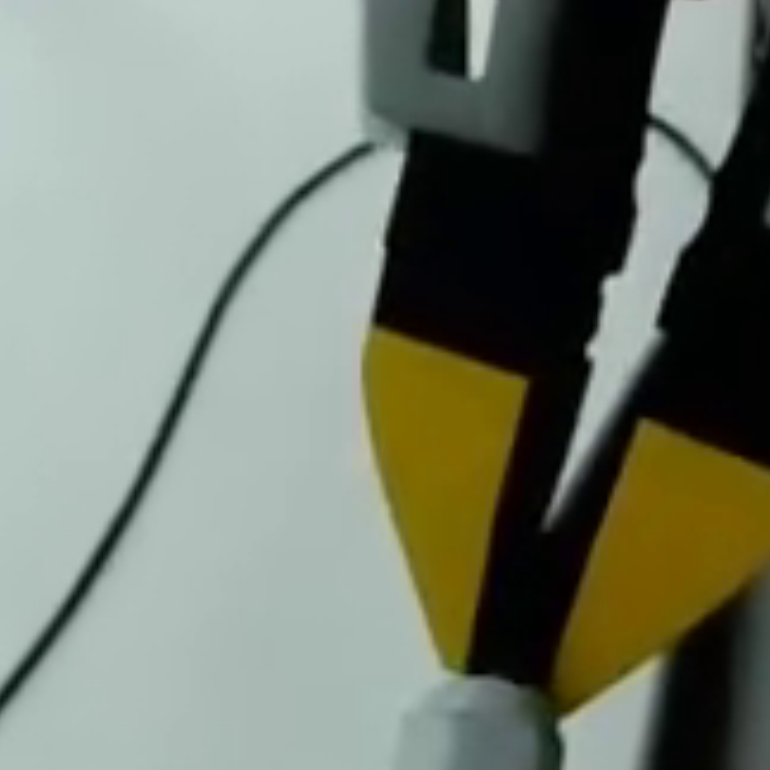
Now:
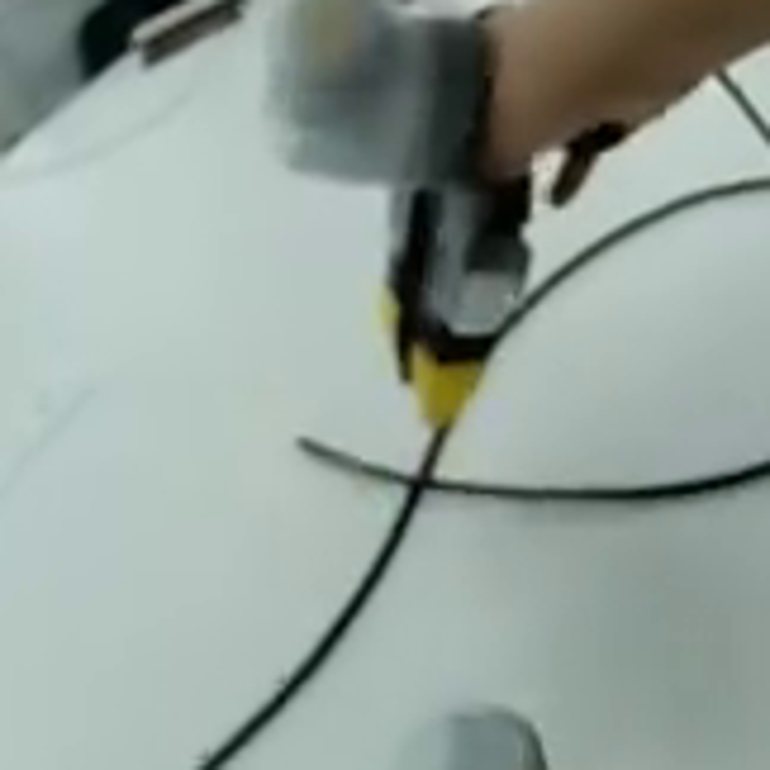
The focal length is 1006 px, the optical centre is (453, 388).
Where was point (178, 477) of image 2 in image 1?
out of view
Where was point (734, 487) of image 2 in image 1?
hidden
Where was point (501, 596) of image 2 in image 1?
[278, 469]
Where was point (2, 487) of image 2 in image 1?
out of view
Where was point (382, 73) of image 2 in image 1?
moved
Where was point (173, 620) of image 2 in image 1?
out of view
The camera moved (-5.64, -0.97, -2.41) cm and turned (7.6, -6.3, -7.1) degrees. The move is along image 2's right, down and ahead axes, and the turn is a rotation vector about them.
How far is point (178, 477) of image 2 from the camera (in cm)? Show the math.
In image 1: out of view, so can't triangulate
Estimated depth ≈ 59.1 cm
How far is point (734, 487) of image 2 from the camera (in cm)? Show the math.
In image 1: hidden, so can't triangulate
Estimated depth ≈ 44.5 cm
